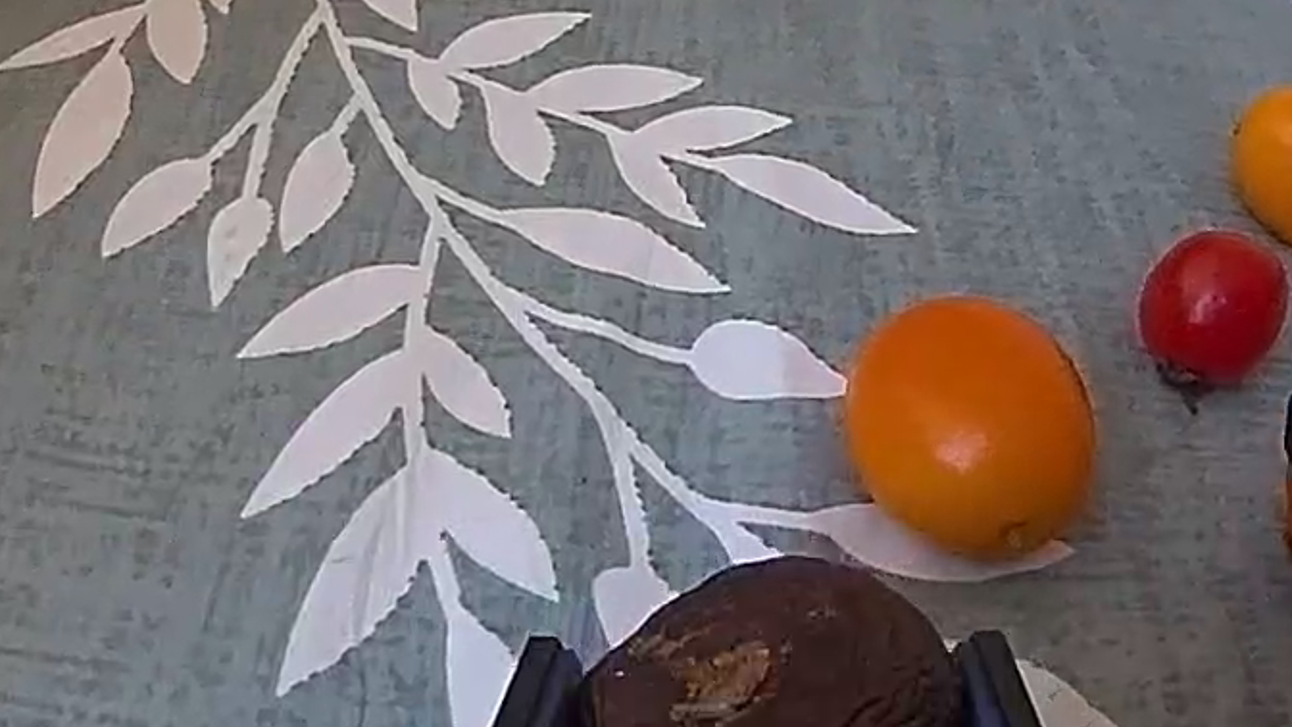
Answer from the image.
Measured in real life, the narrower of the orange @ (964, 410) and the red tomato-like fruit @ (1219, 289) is the red tomato-like fruit.
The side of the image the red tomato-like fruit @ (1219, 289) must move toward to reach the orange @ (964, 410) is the left.
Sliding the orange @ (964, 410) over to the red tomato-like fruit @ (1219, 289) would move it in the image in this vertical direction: up.
